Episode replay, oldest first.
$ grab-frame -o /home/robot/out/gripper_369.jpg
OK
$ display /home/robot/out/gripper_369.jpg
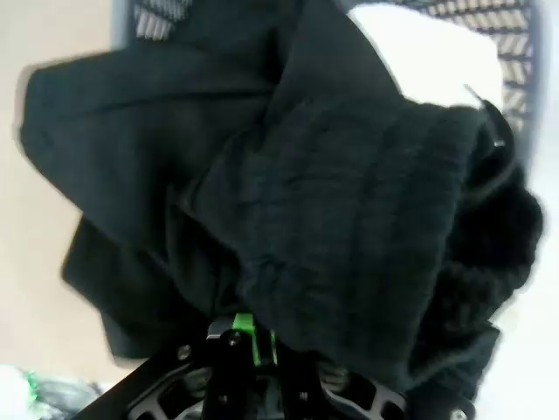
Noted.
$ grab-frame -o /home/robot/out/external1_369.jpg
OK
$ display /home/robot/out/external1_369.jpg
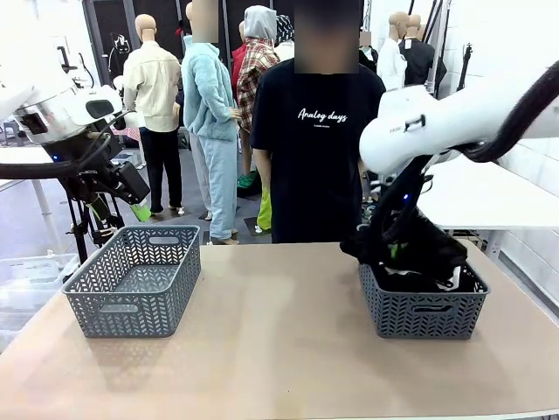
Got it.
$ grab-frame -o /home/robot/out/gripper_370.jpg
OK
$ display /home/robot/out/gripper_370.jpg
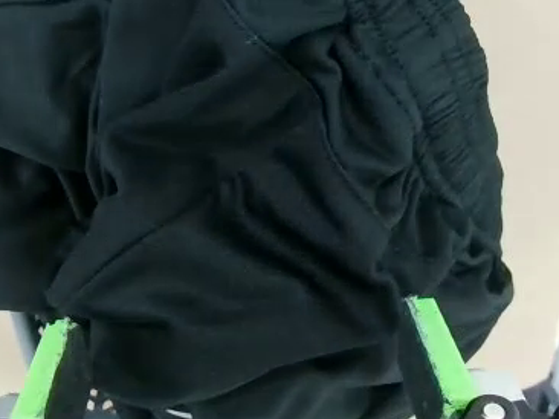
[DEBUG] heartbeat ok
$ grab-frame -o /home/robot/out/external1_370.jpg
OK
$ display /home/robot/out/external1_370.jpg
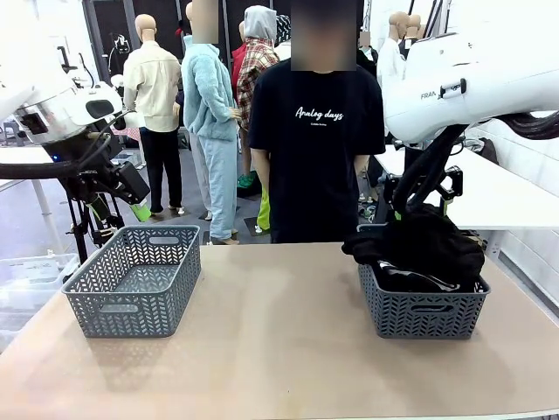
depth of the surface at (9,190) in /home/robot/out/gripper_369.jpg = 9.1 inches
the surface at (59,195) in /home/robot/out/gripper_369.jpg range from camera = 9.5 inches
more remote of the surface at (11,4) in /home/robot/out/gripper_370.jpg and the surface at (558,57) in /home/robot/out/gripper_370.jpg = The surface at (558,57) in /home/robot/out/gripper_370.jpg
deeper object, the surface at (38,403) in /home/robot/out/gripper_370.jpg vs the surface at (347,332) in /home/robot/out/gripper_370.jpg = The surface at (347,332) in /home/robot/out/gripper_370.jpg
